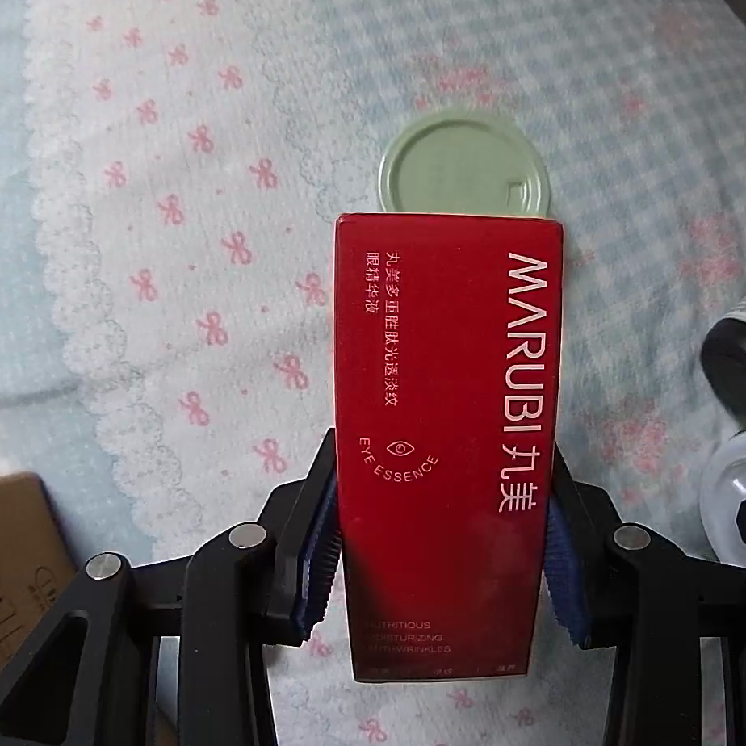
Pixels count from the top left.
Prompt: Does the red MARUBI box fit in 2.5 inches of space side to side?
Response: yes

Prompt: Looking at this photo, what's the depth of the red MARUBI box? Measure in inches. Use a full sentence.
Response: The red MARUBI box lies at roughly 3.3 inches from the camera.

